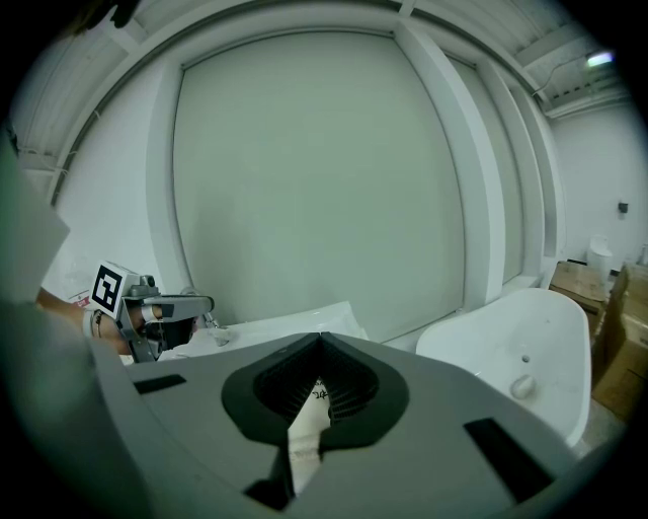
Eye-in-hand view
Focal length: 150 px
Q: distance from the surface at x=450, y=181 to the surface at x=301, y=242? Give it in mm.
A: 891 mm
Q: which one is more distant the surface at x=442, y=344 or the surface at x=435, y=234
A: the surface at x=435, y=234
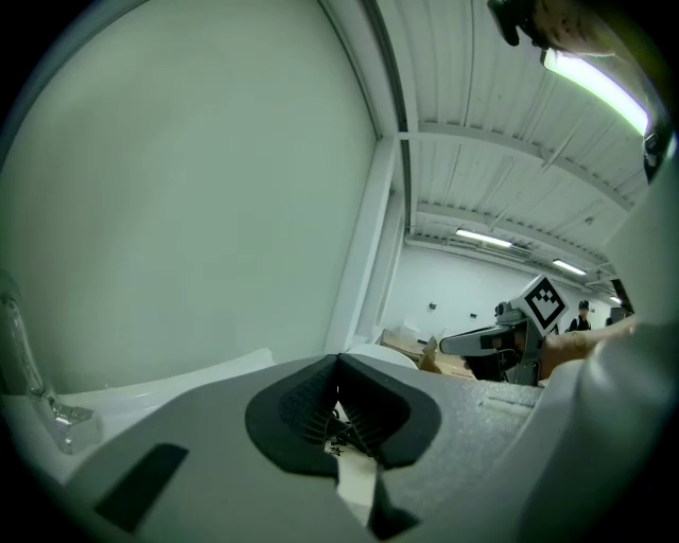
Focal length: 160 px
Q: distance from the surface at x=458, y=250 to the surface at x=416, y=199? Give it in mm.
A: 2021 mm
